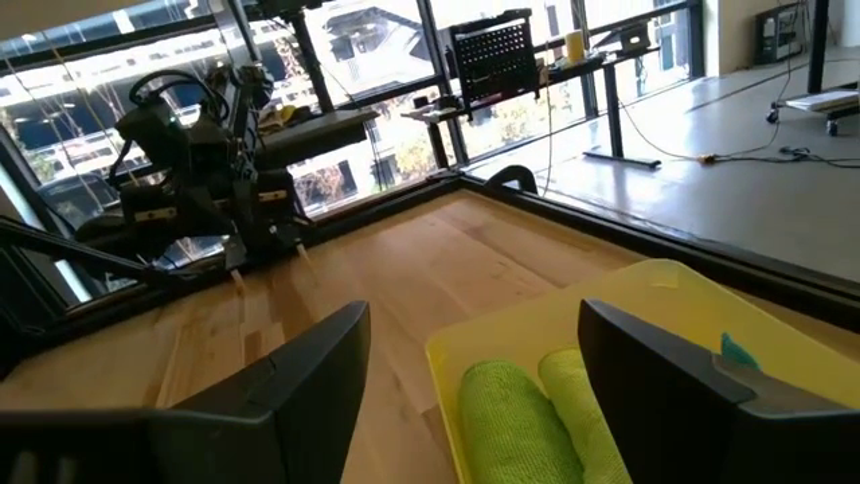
1. In which lateral direction, left or right, does the towel located at (520, 452) sit relative to the gripper? Reply in plain English.
I'm going with right.
2. distance left right from fingers to the shallow yellow plastic basket located at (655, 289)? A rough figure will do. Reply in plain English.
15 centimetres right, approximately.
3. How far must I push the gripper forward so the fingertips line up with the shallow yellow plastic basket located at (655, 289)? A rough figure will do. Reply in plain English.
About 19 centimetres, forward only.
4. Up or down, and how much, to bring the fingers in line with the towel located at (520, 452) in the wrist camera picture? A rough figure will do. Reply in plain English.
13 centimetres down relative to the gripper axis.
5. The towel located at (520, 452) — how far ahead of the fingertips along the approach axis? A rough figure will do. Reply in plain English.
8 centimetres more.
